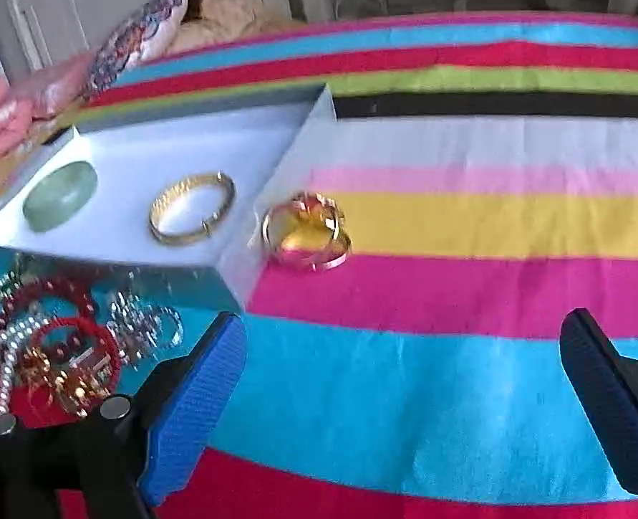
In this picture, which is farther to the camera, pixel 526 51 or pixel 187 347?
pixel 526 51

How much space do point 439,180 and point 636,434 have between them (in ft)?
0.616

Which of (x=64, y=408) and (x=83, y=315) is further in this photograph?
(x=83, y=315)

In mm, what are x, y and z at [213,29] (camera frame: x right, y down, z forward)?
(-298, -577, 1016)

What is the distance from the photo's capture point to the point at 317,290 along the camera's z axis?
199 mm

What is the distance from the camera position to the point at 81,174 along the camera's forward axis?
1.063ft

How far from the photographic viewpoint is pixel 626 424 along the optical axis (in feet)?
0.209

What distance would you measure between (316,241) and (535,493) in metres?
0.151

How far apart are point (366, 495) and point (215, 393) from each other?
0.213ft

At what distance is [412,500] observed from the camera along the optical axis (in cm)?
12.3

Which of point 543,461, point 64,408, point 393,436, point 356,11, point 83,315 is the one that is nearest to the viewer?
point 543,461

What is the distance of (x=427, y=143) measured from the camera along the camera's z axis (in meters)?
0.259

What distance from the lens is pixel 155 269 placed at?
196 mm

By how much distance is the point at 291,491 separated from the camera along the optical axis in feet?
0.448

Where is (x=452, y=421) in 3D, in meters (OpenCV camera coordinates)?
(0.043, 0.056, 0.139)

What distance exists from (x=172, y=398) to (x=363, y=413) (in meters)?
0.085

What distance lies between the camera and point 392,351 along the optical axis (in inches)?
6.52

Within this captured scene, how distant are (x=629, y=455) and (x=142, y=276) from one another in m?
0.203

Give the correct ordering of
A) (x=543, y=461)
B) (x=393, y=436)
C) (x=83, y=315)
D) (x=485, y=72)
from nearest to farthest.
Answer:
(x=543, y=461) < (x=393, y=436) < (x=83, y=315) < (x=485, y=72)

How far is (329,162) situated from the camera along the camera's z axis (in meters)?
0.271

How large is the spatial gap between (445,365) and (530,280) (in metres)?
0.053

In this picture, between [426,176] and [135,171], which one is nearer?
[426,176]

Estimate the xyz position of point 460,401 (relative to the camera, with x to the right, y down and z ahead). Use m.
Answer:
(0.047, 0.051, 0.143)
